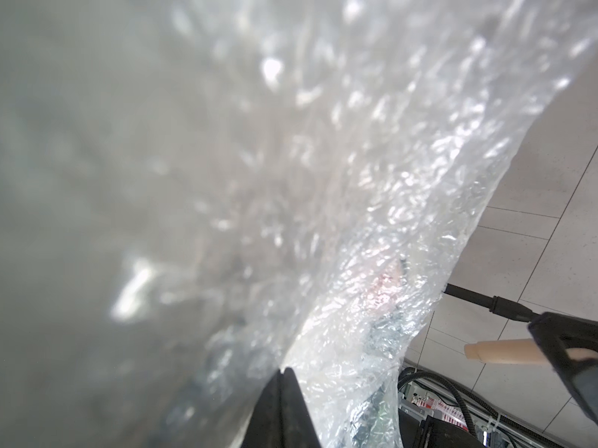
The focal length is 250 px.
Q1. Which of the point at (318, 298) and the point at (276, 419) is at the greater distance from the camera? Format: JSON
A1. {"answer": "point at (318, 298)"}

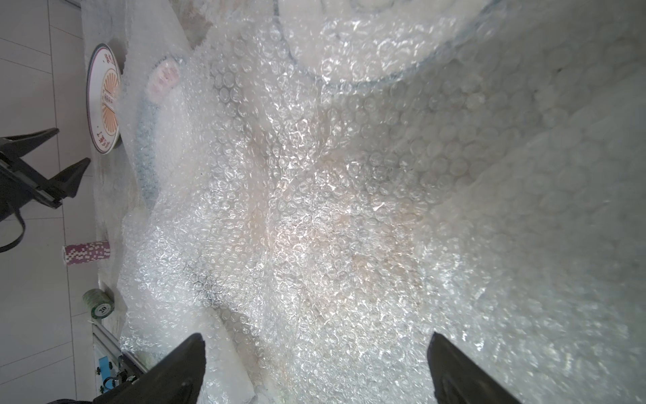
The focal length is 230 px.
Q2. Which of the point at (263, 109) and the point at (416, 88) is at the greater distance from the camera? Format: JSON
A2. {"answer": "point at (263, 109)"}

